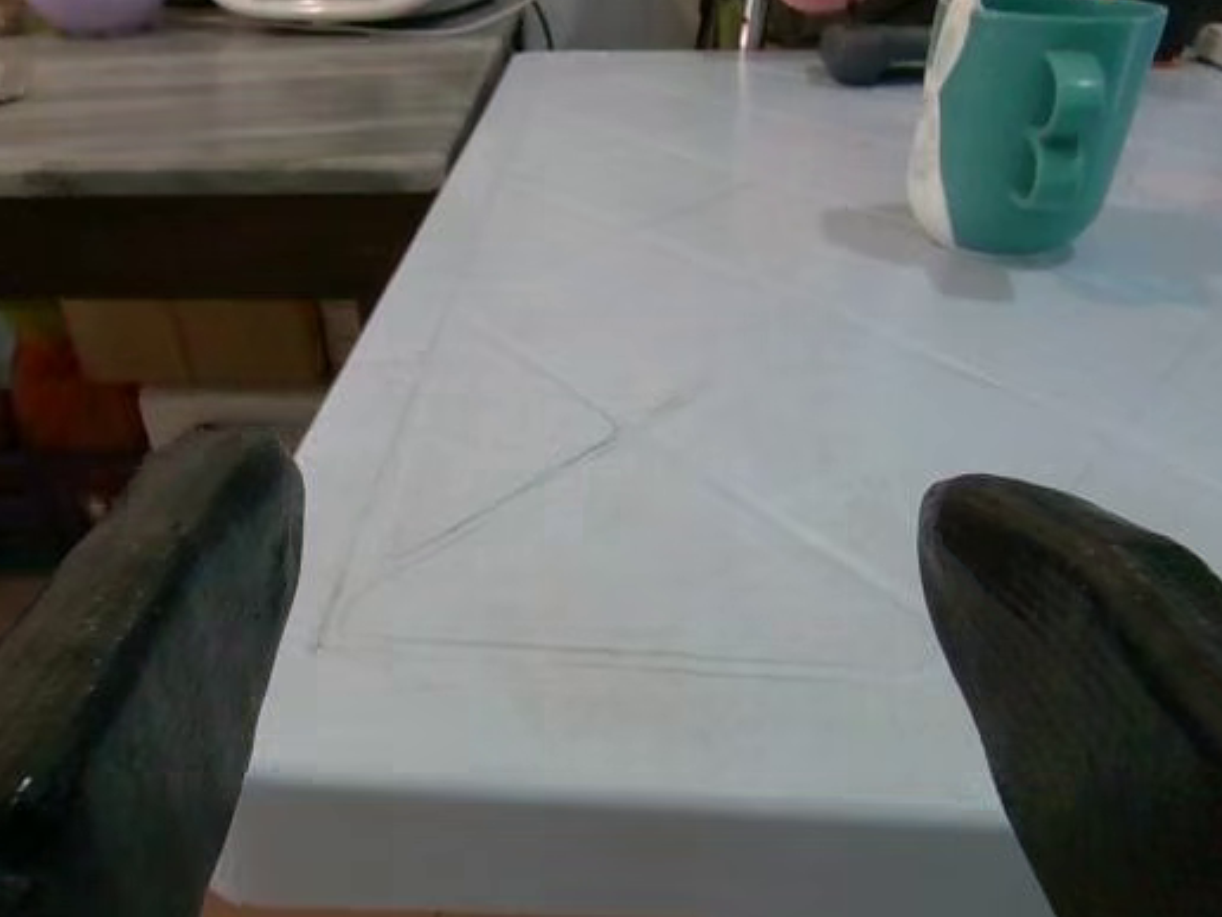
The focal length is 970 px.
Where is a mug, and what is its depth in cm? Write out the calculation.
Position in the image: (1028, 126)
Edges: (923, 103), (1126, 139)
Span in pixels = sqrt((1126 - 923)^2 + (139 - 103)^2) = 206 px
True span: about 7.5 cm
Depth = focal length * true span / span in pixels = 970 * 7.5 / 206 = 35.3 cm
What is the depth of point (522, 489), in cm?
26.0
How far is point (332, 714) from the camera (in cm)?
18.9
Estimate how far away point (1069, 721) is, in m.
0.07
